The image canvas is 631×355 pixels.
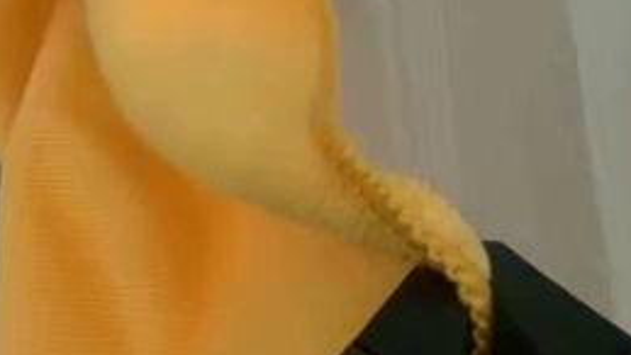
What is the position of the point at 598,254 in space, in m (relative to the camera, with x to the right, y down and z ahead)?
(0.092, 0.025, 0.252)

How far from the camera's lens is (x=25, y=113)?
0.756 ft

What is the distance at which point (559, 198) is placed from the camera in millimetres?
257

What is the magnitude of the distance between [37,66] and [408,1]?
12.3cm

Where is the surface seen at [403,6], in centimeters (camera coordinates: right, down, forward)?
(3.1, -6.0, 27.4)

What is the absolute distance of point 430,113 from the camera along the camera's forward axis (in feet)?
0.861

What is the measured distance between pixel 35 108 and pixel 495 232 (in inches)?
5.64

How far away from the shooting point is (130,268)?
0.219 meters

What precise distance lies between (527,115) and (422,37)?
1.77 inches

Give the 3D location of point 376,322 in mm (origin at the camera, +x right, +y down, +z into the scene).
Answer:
(6, 15, 81)

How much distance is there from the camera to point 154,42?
0.623 feet

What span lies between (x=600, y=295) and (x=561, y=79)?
0.251ft

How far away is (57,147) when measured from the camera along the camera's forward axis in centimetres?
22.6

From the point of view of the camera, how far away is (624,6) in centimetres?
28.4

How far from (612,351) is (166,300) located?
160 mm

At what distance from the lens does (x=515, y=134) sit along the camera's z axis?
0.263 metres

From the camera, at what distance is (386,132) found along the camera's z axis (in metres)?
0.259
